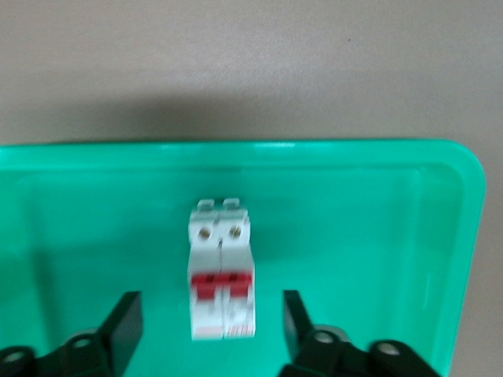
Checking: how far is the circuit breaker at pixel x=222, y=269 from my camera right now? Answer in centimeters. -> 17.4 cm
teleop check: sideways distance from claw to the circuit breaker at pixel x=222, y=269? Answer in centimeters. -> 0.5 cm to the right
What is the vertical displacement of the circuit breaker at pixel x=222, y=269 from the gripper axis in the tool frame? Answer in centimeters. -> 1.3 cm up
